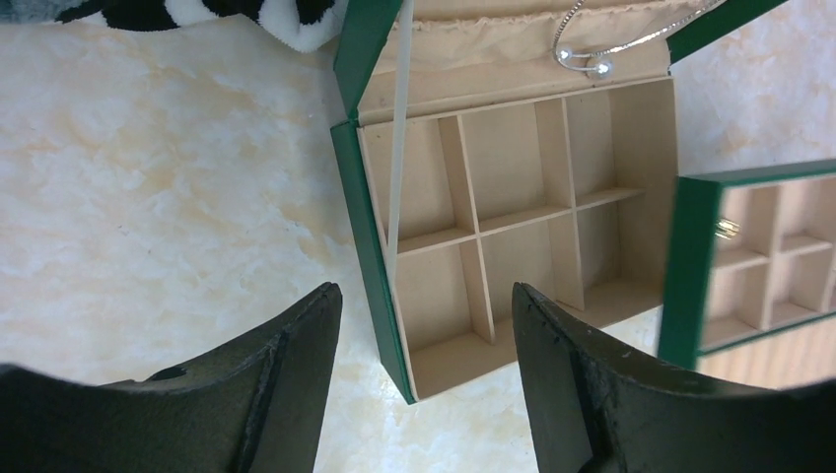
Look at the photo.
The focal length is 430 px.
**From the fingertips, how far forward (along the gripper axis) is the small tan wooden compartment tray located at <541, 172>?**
~6.6 inches

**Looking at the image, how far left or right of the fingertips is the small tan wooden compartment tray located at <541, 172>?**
right by 3.5 inches

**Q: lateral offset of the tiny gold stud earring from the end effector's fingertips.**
right by 5.8 inches

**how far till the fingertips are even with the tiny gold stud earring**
~2.3 inches

